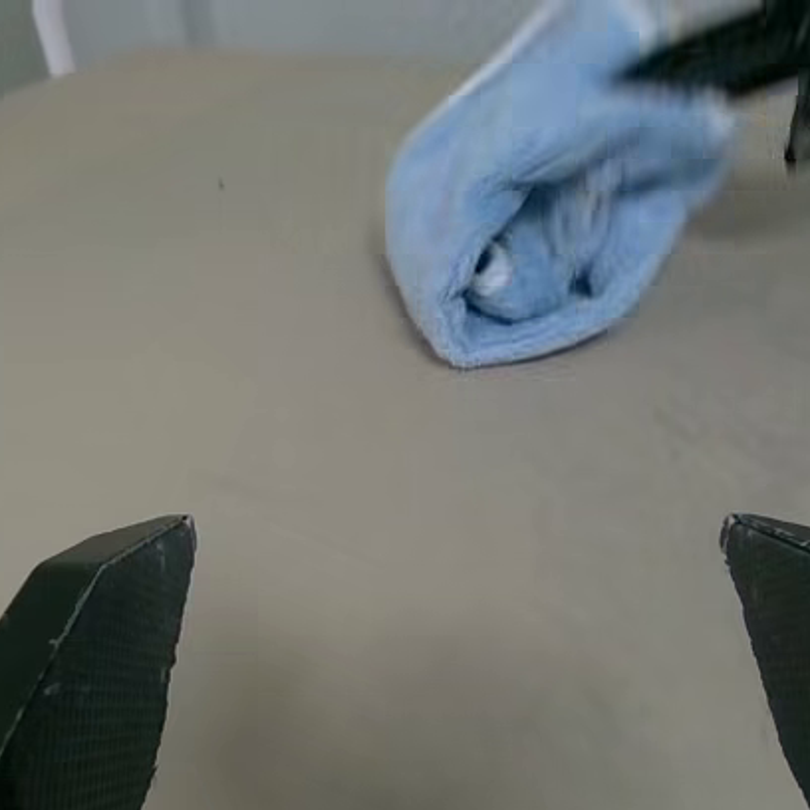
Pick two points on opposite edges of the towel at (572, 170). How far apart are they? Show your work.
True span ≈ 11.9 cm
Opposite edges: (417, 323), (659, 87)
Span in the image = √((659 - 417)² + (323 - 87)²) = 338 px
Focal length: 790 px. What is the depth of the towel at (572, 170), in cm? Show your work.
Depth = focal length × true span / span in the image = 790 × 11.9 / 338 = 27.8 cm
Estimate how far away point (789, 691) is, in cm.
8.8
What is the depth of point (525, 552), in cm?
22.1
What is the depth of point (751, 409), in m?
0.269
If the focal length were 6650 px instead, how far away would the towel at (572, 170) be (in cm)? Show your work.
Depth = focal length × true span / span in the image = 6650 × 11.9 / 338 = 234.1 cm
